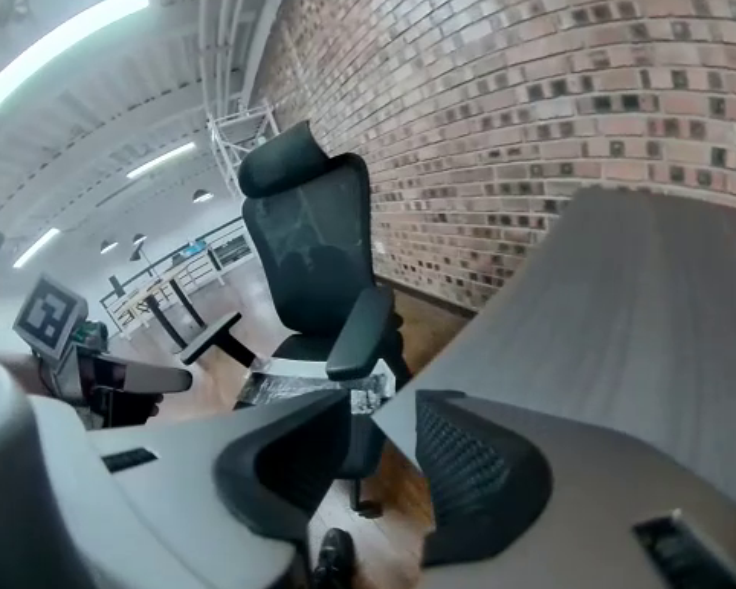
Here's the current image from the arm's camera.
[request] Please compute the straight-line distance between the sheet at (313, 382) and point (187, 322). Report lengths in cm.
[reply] Somewhere around 405.6 centimetres.
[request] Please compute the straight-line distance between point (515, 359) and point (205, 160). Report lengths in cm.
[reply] Somewhere around 553.2 centimetres.
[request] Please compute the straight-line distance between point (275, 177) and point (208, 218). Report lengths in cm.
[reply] Somewhere around 472.2 centimetres.
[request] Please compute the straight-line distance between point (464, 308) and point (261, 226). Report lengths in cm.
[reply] Somewhere around 105.0 centimetres.
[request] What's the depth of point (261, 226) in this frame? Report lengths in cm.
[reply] Looks like 74.0 centimetres.
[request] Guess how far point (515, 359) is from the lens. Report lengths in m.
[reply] Somewhere near 0.183 metres.
